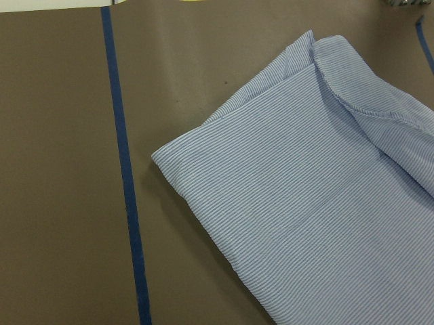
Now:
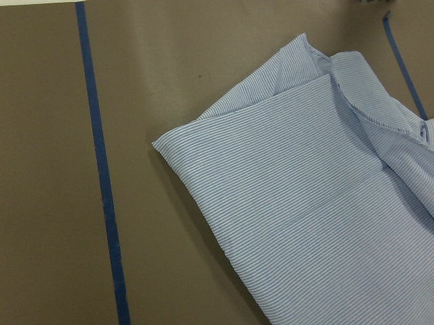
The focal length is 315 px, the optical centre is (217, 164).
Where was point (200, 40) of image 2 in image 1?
[226, 45]
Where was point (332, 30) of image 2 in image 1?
[362, 35]
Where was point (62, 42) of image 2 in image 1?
[88, 48]
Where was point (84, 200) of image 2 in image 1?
[108, 210]
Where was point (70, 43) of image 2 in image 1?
[96, 49]
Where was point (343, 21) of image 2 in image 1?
[374, 26]
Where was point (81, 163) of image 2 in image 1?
[105, 171]
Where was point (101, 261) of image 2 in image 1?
[124, 272]
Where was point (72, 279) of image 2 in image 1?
[95, 291]
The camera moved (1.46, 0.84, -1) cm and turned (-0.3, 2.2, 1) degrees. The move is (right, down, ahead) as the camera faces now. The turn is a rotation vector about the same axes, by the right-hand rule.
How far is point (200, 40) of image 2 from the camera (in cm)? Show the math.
Match in image 1: (226, 45)
Lens distortion: small
Corrected for the turn = (226, 45) rotated by (0.3, -2.2, -1) degrees = (212, 43)
Disparity in x = 212 - 200 = 12 px
Pixels from centre = 212 - 217 = -5 px
Depth = (focal length * move right - pixels from centre * move ahead) / disparity = (315 * 1.46 - (-5) * (-1)) / 12 = (459.9 - 5) / 12 = 454.9 / 12 = 37.9 cm
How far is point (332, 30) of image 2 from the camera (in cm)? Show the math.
Match in image 1: (362, 35)
Lens distortion: small
Corrected for the turn = (362, 35) rotated by (0.3, -2.2, -1) degrees = (346, 33)
Disparity in x = 346 - 332 = 14 px
Pixels from centre = 346 - 217 = 129 px
Depth = (focal length * move right - pixels from centre * move ahead) / disparity = (315 * 1.46 - 129 * (-1)) / 14 = (459.9 - (-129)) / 14 = 588.9 / 14 = 42.1 cm
